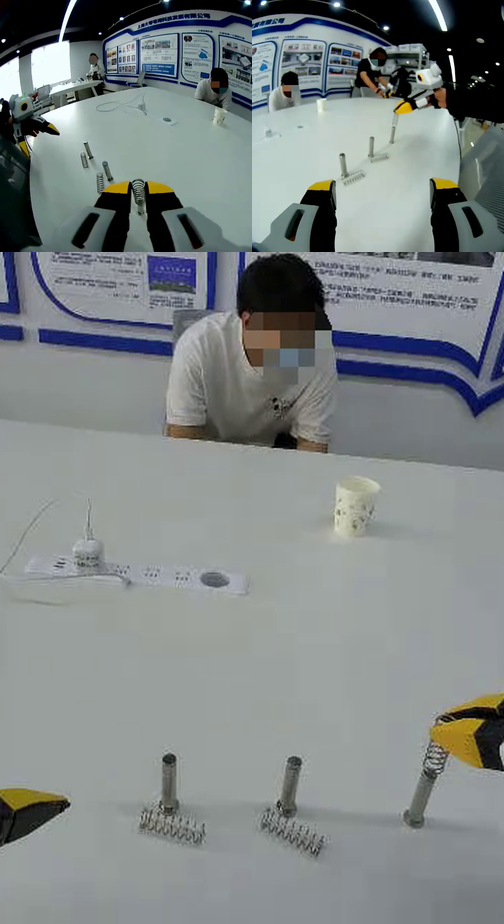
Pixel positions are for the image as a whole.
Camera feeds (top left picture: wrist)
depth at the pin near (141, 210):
15cm.
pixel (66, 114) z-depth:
63cm.
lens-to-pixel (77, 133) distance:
43cm.
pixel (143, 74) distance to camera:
255cm.
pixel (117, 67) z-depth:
358cm.
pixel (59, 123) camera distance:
54cm.
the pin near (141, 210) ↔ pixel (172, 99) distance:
78cm.
